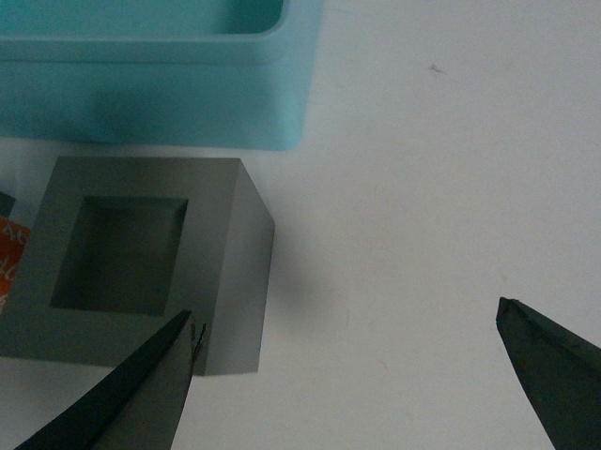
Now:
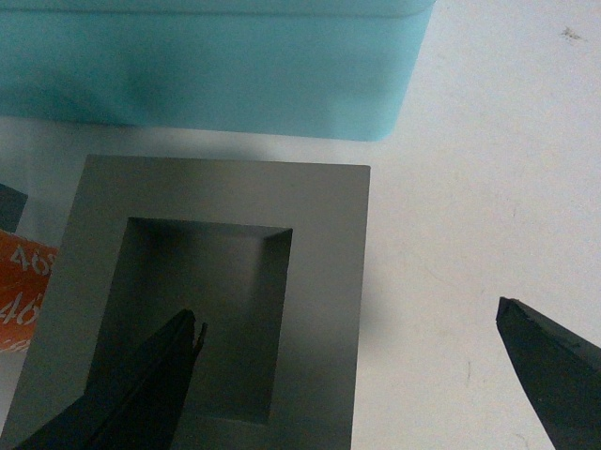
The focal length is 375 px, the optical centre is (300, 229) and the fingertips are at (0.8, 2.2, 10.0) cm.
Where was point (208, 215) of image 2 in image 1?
[136, 192]
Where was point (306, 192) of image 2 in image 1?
[199, 176]
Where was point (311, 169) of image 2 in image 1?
[204, 162]
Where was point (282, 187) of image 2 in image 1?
[184, 174]
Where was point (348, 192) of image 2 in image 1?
[224, 176]
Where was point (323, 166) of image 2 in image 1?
[210, 159]
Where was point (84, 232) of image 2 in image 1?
[52, 207]
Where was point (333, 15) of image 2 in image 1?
[217, 63]
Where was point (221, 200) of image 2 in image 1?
[144, 182]
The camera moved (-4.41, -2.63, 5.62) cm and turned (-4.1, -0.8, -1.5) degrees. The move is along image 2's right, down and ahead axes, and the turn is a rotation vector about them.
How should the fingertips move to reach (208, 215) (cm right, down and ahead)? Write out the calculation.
Match in image 1: (136, 192)
Lens distortion: small
With the camera's turn undone = (136, 192) rotated by (4.1, 0.8, 1.5) degrees = (142, 161)
Disparity in x = 142 − 208 = -66 px
Pixels from centre = 142 − 300 = -158 px
Depth = (focal length × move right − pixels from centre × move ahead) ÷ disparity = (375 × (-4.41) − (-158) × 5.62) ÷ (-66) = (-1653.75 − (-887.96)) ÷ (-66) = -765.79 ÷ (-66) = 11.6 cm
Right of the camera = (x − centre x) × depth ÷ focal length = (208 − 300) × 11.6 ÷ 375 = -2.8 cm
Down from the camera = (y − centre y) × depth ÷ focal length = (215 − 229) × 11.6 ÷ 375 = -0.4 cm
From the fingertips = (right, down, depth) − fingertips = (-2.8, -0.4, 11.6) − (0.8, 2.2, 10.0) = (-3.6, -2.6, 1.6) cm
Between the fingers? no
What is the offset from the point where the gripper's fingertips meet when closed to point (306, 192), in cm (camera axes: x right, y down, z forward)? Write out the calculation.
Match in image 1: (199, 176)
Lens distortion: small
With the camera's turn undone = (199, 176) rotated by (4.1, 0.8, 1.5) degrees = (205, 146)
Disparity in x = 205 − 306 = -101 px
Pixels from centre = 205 − 300 = -95 px
Depth = (focal length × move right − pixels from centre × move ahead) ÷ disparity = (375 × (-4.41) − (-95) × 5.62) ÷ (-101) = (-1653.75 − (-533.9)) ÷ (-101) = -1119.85 ÷ (-101) = 11.1 cm
Right of the camera = (x − centre x) × depth ÷ focal length = (306 − 300) × 11.1 ÷ 375 = 0.2 cm
Down from the camera = (y − centre y) × depth ÷ focal length = (192 − 229) × 11.1 ÷ 375 = -1.1 cm
From the fingertips = (right, down, depth) − fingertips = (0.2, -1.1, 11.1) − (0.8, 2.2, 10.0) = (-0.6, -3.3, 1.1) cm
Between the fingers? no
